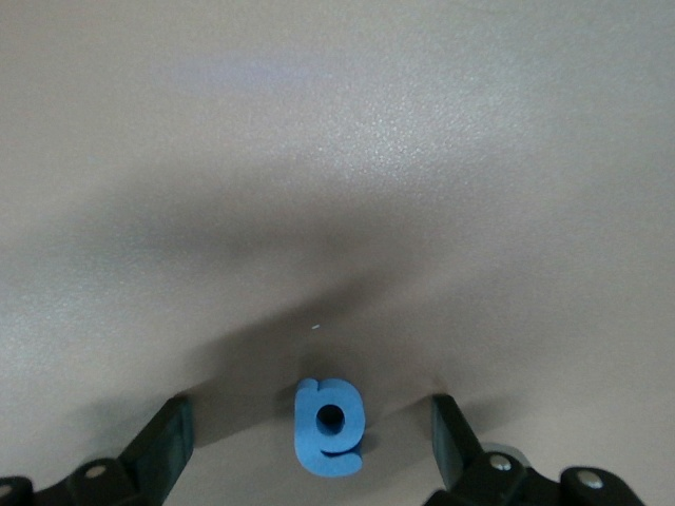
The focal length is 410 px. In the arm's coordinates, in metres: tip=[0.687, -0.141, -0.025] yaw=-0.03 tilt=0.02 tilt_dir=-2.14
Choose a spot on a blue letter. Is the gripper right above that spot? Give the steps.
Blue letter: pixel (329, 405)
Where the gripper would land: (312, 403)
Error right in the image ≈ 0.007 m
Error up in the image ≈ 0.009 m
Image right, in the arm's axes = (cos(yaw), sin(yaw)) = (cos(-0.03), sin(-0.03)) = (1.000, -0.030)
Image up, in the arm's axes = (-sin(yaw), cos(yaw)) = (0.030, 1.000)
Move = error right × image right + error up × image up = 0.007 × (1.000, -0.030) + 0.009 × (0.030, 1.000) = (0.007, 0.009) m
Goal = tip + move = (0.687, -0.141) + (0.007, 0.009) = (0.694, -0.132) m
Distance to move = √(0.007² + 0.009²) = 0.011 m
Lined up (within 0.02 m)? 0.011 < 0.02, so yes
